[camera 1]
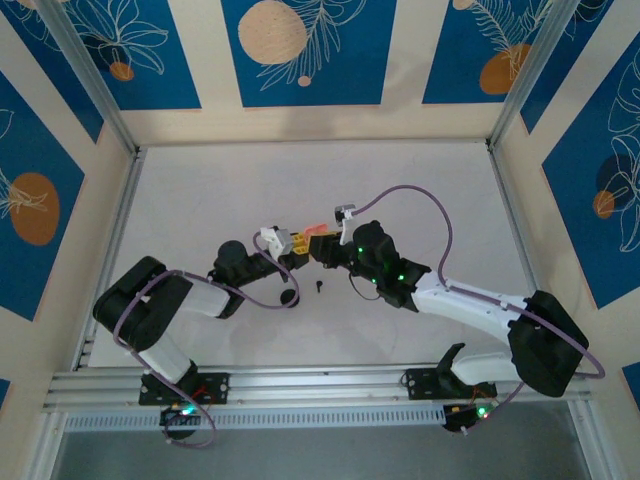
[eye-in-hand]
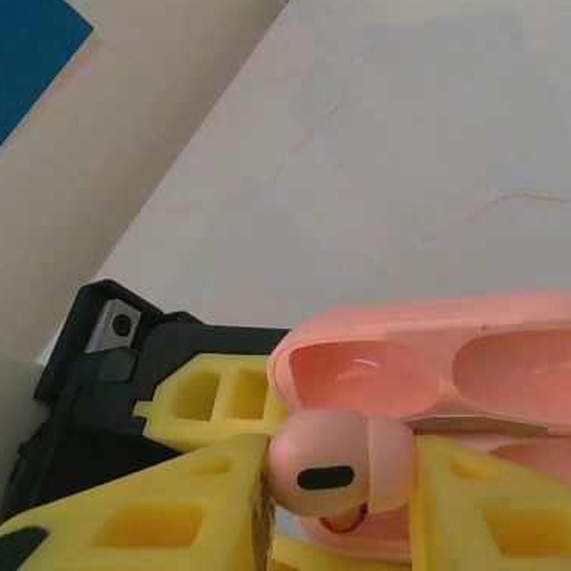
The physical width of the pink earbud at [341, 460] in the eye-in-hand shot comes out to 2.0 cm.
